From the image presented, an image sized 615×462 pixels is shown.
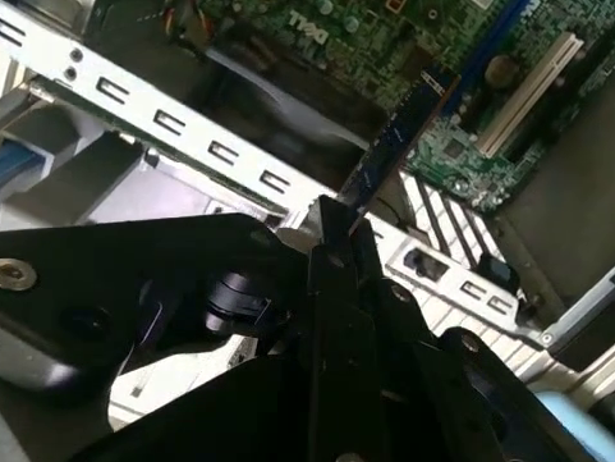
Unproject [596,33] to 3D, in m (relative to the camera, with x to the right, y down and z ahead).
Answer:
(0.180, -0.123, 0.312)

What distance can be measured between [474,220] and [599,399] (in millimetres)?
258

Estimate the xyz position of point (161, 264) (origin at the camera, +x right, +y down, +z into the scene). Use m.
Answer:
(-0.026, 0.006, 0.091)

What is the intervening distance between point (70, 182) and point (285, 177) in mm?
156

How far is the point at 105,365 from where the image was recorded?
68 millimetres

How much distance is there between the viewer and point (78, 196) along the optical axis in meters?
0.281

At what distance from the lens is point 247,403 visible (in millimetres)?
75

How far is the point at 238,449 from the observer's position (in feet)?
0.220

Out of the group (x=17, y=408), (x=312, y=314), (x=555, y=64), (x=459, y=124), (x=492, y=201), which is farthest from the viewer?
(x=492, y=201)

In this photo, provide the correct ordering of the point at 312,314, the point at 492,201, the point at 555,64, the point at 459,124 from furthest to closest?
the point at 492,201
the point at 459,124
the point at 555,64
the point at 312,314

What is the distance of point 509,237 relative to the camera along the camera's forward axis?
34.3 cm

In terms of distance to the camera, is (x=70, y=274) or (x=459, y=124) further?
(x=459, y=124)

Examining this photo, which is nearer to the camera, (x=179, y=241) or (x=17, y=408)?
(x=17, y=408)

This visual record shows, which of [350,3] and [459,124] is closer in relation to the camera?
[350,3]

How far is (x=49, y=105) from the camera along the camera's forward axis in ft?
1.165

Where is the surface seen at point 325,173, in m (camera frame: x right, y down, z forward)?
(0.007, -0.023, 0.205)

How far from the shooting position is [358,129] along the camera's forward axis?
0.219 m

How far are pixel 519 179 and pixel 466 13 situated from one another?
0.398ft

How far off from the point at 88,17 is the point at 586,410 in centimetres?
51.8

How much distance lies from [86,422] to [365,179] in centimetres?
10.2

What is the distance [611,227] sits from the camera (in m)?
0.266

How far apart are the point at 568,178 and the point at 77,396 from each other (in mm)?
324

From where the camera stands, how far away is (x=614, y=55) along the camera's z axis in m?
0.317
